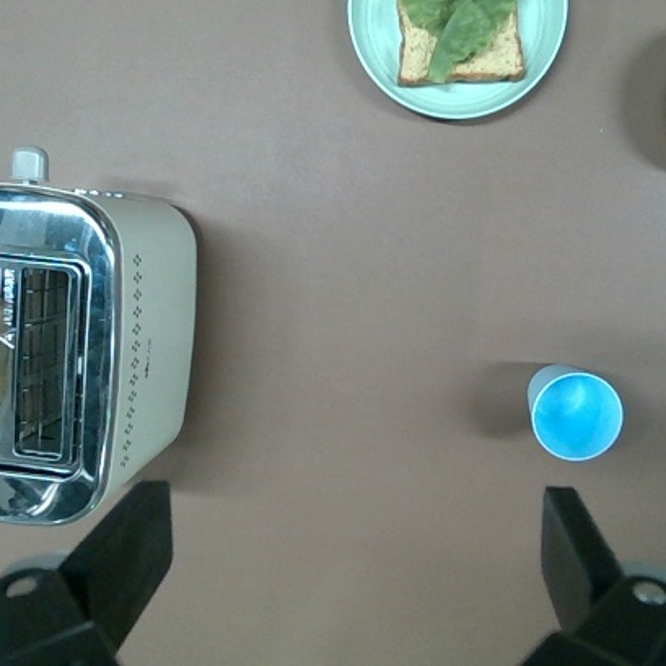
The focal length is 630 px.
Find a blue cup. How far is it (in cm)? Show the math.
Pixel: (575, 409)
Opposite edges: (531, 412), (622, 412)
Size in the image = 622 - 531 = 91 px
Physical size ≈ 8.0 cm
Distance from the camera = focal length × physical size / size in the image = 630 × 8.0 / 91 = 55.4 cm
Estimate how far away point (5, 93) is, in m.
0.618
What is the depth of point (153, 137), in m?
0.617
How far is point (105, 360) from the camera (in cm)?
45.5
